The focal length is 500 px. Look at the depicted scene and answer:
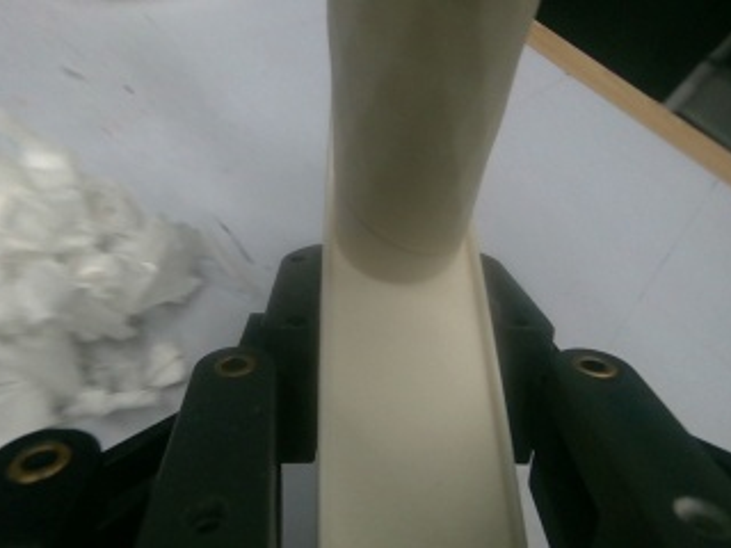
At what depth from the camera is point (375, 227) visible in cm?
8.4

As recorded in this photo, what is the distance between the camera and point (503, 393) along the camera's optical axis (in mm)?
80

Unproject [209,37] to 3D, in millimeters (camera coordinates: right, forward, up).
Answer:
(-84, 261, 126)

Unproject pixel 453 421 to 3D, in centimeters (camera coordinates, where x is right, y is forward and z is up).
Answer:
(1.3, 7.4, -2.2)

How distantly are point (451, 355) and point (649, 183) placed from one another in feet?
0.91

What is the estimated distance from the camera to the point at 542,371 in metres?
0.08

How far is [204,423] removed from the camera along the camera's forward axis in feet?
0.20

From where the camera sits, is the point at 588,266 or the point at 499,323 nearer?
the point at 499,323

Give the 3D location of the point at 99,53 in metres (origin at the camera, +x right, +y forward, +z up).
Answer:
(-0.126, 0.229, 0.105)

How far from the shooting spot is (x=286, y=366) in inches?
3.12

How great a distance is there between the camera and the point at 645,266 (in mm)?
254

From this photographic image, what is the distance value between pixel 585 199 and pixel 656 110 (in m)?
0.20

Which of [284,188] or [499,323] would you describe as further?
[284,188]

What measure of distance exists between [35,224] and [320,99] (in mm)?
148

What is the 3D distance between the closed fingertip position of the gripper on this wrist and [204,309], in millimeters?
82

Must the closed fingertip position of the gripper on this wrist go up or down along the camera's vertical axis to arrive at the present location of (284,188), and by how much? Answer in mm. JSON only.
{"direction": "up", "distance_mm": 43}

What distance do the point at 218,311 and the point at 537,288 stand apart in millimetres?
138

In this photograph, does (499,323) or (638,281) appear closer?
(499,323)

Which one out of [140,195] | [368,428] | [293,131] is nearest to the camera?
[368,428]

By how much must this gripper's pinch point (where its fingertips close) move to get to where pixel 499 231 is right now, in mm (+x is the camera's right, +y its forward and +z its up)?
(59, 125, 26)

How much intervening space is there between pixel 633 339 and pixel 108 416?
0.687 ft

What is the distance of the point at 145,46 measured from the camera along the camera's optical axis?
24.2cm

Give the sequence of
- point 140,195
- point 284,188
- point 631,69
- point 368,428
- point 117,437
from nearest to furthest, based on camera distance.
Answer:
point 368,428
point 117,437
point 140,195
point 284,188
point 631,69

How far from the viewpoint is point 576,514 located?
0.07 meters

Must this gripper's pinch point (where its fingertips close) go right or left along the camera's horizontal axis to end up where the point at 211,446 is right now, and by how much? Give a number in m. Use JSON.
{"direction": "left", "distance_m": 0.022}

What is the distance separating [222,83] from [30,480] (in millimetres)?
224

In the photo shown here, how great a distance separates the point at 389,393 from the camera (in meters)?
0.08
